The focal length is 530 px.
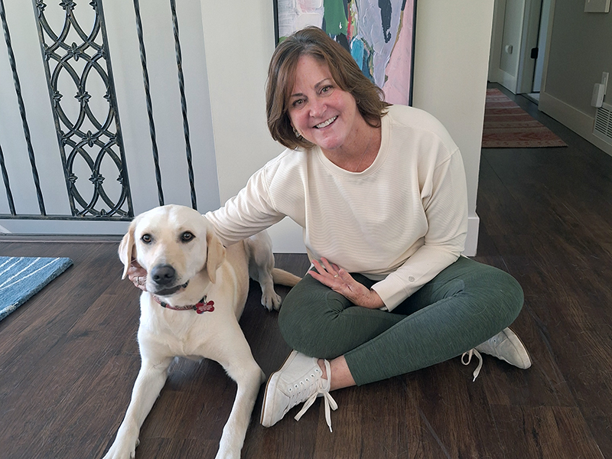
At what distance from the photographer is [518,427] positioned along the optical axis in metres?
1.32

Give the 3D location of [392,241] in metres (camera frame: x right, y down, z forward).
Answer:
(0.25, 0.03, 1.54)

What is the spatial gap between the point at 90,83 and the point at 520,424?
2.72 metres

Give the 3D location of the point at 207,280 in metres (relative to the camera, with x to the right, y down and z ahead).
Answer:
(-0.26, 0.14, 1.42)

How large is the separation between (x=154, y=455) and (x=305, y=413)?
0.39 m

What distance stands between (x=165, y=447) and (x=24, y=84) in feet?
8.47

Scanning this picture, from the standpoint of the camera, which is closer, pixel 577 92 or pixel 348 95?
pixel 348 95

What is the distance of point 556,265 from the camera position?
2154 mm

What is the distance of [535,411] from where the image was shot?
4.49 feet

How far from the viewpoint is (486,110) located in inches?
200

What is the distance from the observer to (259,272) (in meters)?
1.99

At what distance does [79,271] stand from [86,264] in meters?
0.08

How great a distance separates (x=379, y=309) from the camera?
1526 millimetres

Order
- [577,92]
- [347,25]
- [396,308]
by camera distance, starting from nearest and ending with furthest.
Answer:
[396,308]
[347,25]
[577,92]

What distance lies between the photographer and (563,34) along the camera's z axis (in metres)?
4.52

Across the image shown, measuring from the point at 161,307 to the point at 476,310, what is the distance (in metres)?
0.83

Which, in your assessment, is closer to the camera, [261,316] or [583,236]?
[261,316]

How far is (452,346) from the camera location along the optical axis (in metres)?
1.36

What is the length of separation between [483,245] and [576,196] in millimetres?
862

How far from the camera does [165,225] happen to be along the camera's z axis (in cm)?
128

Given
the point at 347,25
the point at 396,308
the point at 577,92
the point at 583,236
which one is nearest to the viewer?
the point at 396,308

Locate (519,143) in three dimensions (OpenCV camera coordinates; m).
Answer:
(1.59, -0.64, 3.97)

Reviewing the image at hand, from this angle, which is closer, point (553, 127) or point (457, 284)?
point (457, 284)
